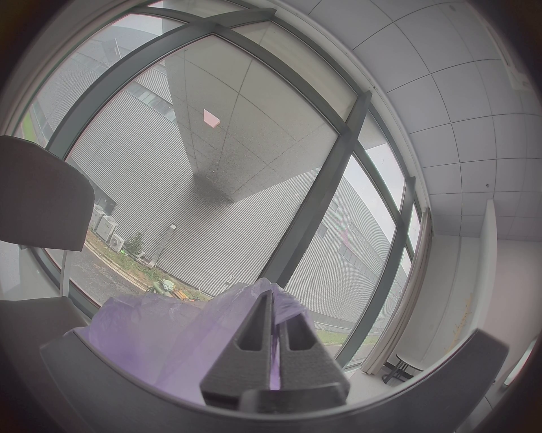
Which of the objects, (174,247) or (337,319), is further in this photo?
(337,319)

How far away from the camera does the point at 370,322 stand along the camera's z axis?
45.11 inches

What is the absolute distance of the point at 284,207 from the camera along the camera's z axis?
2.750ft

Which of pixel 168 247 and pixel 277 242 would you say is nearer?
pixel 168 247

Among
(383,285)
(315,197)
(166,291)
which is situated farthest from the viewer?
(383,285)

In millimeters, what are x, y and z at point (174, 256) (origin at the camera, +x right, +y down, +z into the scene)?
(-457, 186, 601)

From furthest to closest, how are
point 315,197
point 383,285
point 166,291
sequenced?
point 383,285
point 315,197
point 166,291

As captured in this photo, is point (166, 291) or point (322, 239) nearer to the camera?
point (166, 291)

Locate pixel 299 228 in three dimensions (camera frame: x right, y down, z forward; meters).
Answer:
(0.148, 0.064, 0.768)

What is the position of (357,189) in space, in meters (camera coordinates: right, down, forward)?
(0.731, -0.233, 1.132)

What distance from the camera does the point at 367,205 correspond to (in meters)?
1.184

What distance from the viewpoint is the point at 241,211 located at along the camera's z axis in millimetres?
734

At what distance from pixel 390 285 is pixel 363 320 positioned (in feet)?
1.583

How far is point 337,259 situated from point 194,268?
3.100 ft

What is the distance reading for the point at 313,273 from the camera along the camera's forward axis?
916 millimetres

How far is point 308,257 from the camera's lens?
90.1 cm

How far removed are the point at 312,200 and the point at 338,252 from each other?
1.600ft

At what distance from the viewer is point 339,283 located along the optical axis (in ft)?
3.376

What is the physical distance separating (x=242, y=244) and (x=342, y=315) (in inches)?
43.57

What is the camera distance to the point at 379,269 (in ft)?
4.280

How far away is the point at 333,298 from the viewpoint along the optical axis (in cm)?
100.8

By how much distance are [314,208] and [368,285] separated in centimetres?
112.6

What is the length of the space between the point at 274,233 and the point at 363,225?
85.1cm
